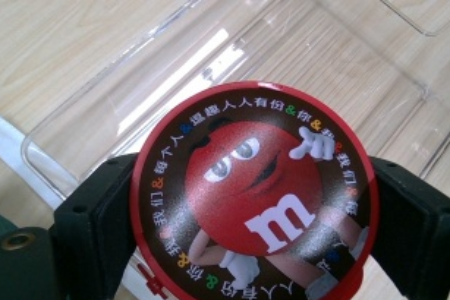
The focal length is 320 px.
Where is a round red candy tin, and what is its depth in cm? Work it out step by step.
Position in the image: (254, 193)
Endpoints: (131, 203), (377, 203)
Size in pixels = 377 − 131 = 246 px
True size ≈ 5.8 cm
Distance = focal length × true size / size in pixels = 320 × 5.8 / 246 = 7.5 cm
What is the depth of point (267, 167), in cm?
7.5
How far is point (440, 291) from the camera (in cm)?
6.9
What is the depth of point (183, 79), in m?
0.250
